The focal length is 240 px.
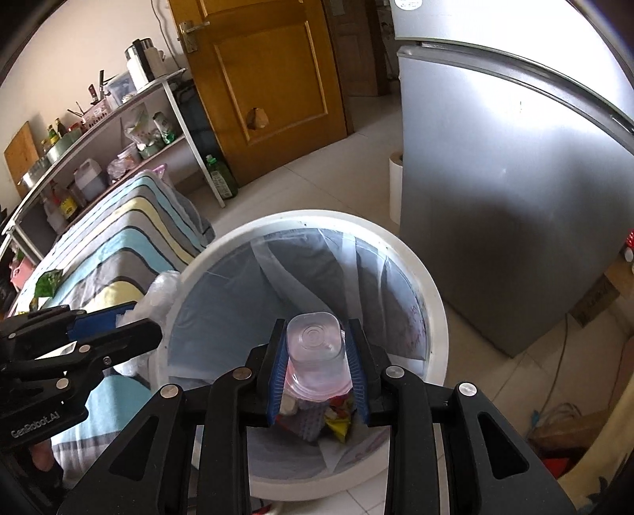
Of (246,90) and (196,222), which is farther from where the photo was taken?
(246,90)

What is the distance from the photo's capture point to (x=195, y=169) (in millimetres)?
1227

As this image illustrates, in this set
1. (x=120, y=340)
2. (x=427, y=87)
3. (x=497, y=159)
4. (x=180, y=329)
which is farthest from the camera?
(x=427, y=87)

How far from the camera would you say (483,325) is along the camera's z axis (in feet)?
1.625

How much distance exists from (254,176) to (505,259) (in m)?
1.217

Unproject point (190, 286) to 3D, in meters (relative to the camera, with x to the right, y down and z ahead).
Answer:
(-0.123, 0.019, 0.218)

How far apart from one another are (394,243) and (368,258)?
3.8 cm

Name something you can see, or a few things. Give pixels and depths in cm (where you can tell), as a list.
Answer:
- green wrapper [47, 281]
- wooden door [269, 79]: 93.4 cm
- upturned clear plastic cup [314, 349]

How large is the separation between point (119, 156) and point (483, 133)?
146.3 centimetres

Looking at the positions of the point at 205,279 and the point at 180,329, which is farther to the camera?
the point at 205,279

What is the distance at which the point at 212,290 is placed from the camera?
24.0 cm

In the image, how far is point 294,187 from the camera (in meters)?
1.131

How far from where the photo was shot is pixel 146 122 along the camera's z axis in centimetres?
83.8

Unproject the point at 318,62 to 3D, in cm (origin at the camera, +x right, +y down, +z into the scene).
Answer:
(1.6, -110.3, 97.8)

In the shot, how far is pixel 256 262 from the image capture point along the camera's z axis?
25.8 cm

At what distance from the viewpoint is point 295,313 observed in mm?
315

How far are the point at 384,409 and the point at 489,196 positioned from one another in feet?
1.340

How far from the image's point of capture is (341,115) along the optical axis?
1278 mm
